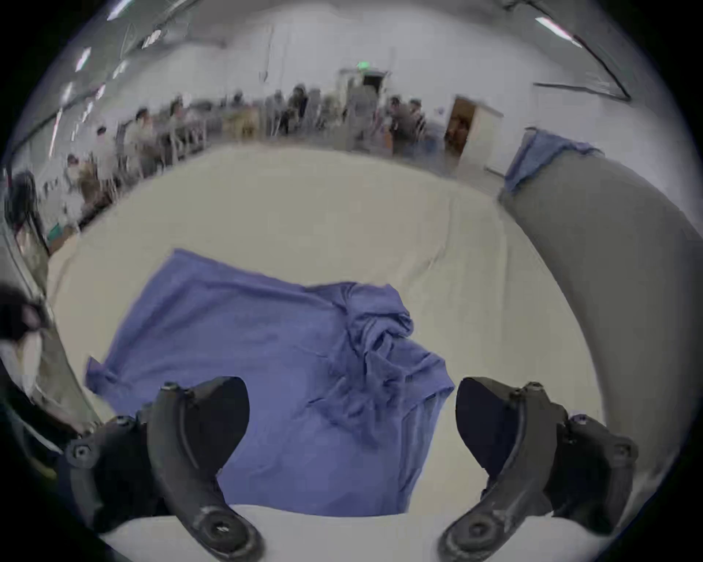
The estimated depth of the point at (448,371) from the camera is 0.29 metres.
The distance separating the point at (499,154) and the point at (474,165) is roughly 0.98 metres.
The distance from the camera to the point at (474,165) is 5.39 metres.
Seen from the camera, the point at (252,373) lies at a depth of 0.25 metres.
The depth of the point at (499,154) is 4.80 metres.
